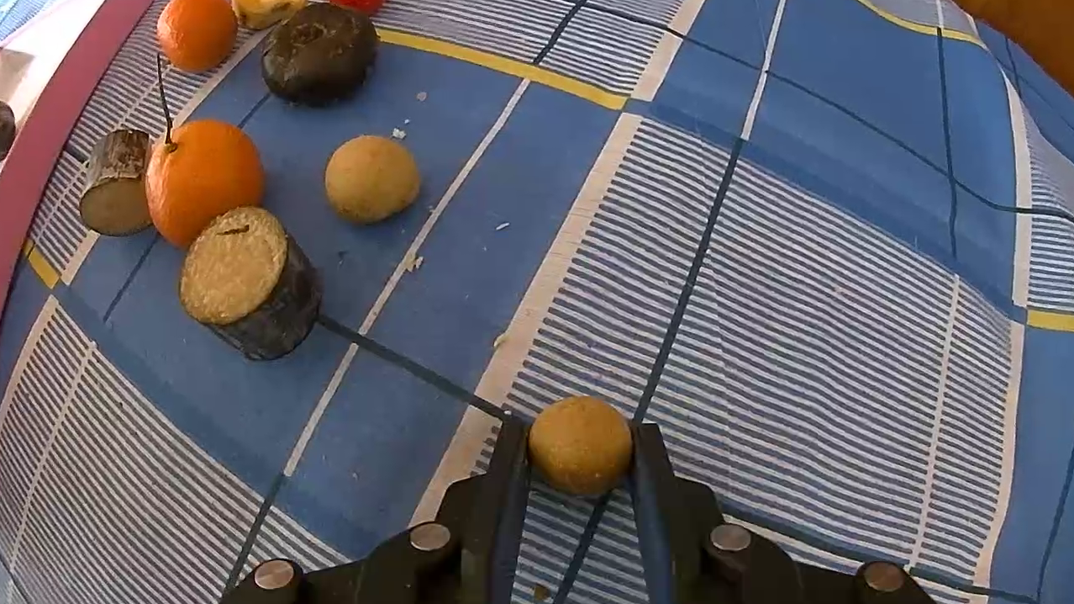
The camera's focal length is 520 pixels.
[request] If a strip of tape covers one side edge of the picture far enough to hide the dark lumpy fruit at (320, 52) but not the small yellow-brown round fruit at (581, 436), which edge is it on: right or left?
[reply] left
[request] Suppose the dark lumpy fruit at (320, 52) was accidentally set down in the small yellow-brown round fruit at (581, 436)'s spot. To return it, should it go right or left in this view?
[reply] left
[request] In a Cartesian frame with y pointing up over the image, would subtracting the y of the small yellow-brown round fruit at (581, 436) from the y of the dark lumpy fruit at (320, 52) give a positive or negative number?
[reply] positive
